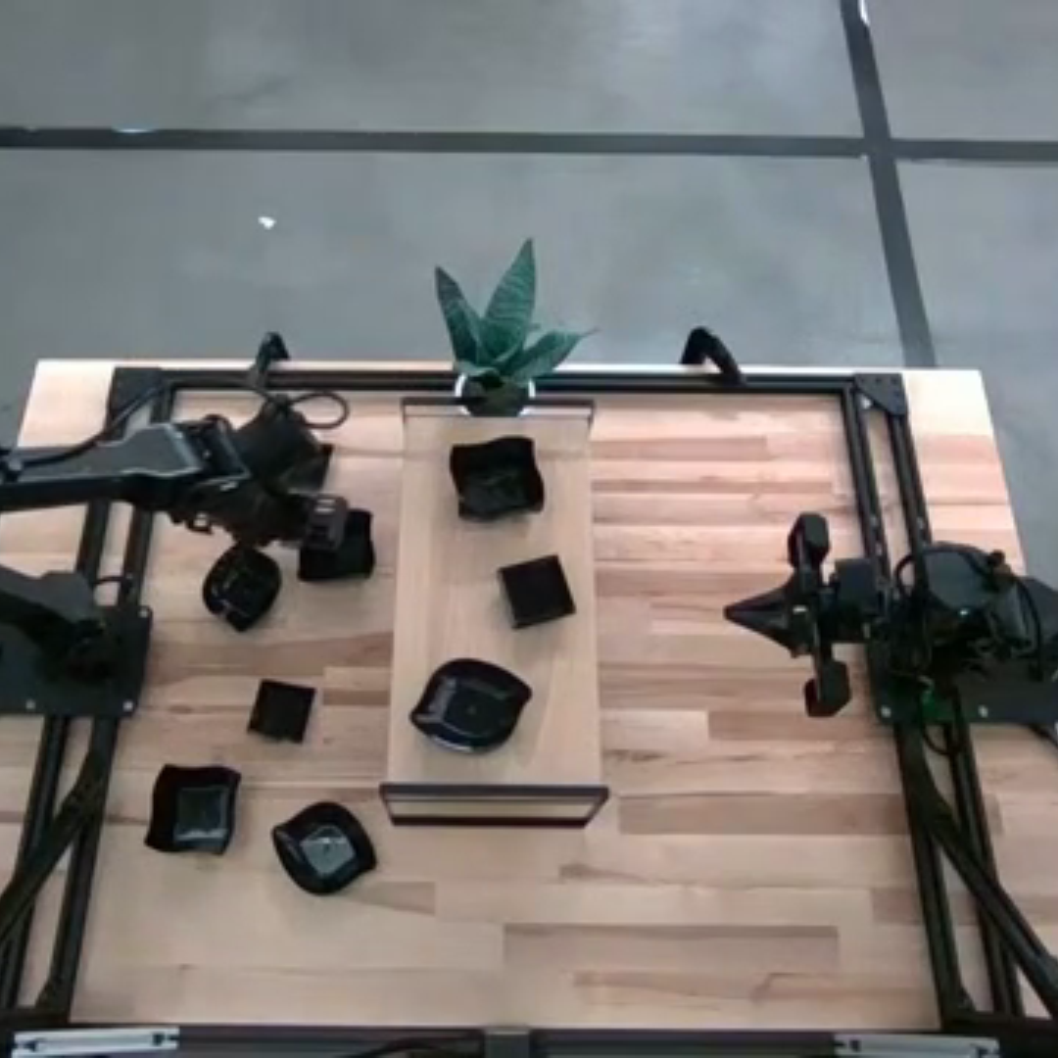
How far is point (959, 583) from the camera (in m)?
0.785
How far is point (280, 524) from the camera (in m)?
0.986
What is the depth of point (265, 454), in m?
0.881
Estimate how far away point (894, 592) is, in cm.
86.4
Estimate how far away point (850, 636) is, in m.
0.864
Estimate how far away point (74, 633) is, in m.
0.905
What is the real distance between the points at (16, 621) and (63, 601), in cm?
5.0
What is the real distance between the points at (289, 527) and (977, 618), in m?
0.669
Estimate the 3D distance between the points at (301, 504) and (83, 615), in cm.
24.0
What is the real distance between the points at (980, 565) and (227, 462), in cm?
66.7
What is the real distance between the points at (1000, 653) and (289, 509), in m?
0.708
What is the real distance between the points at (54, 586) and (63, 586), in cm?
1.0
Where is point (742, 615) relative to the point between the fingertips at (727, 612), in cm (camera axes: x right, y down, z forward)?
1.1, 0.2, -1.0
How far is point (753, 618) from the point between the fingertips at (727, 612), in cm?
2.6
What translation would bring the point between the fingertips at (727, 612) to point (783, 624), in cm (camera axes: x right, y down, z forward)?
4.6, 0.9, -2.2
